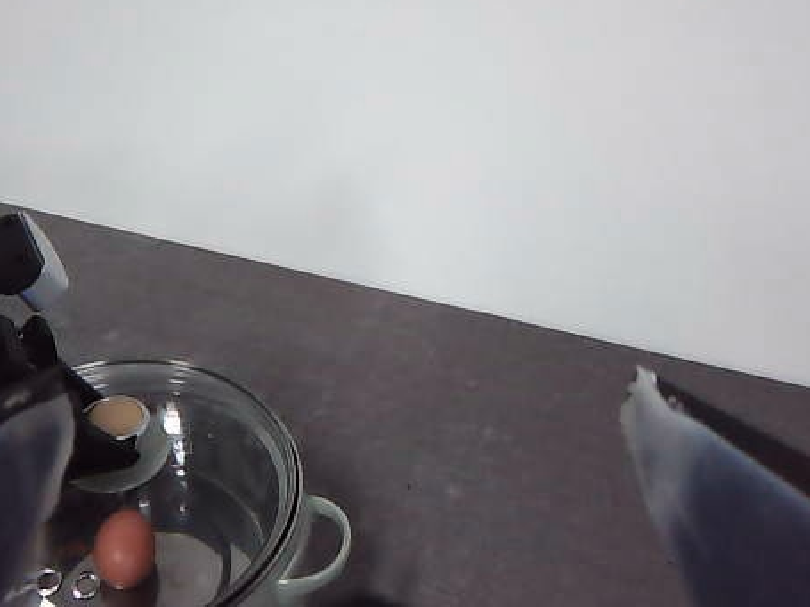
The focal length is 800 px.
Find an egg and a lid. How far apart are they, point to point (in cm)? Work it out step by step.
Egg: pixel (125, 540), depth: about 53.0 cm
Lid: pixel (219, 502), depth: about 61.5 cm
Offset across the image: about 4.8 cm
Depth offset = 61.5 - 53.0 = 8.5 cm
Distance = sqrt(offset across the image^2 + depth offset^2) = sqrt(4.8^2 + 8.5^2) = 9.8 cm
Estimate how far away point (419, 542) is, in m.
0.671
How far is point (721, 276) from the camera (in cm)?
83.4
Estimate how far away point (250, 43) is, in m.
0.880
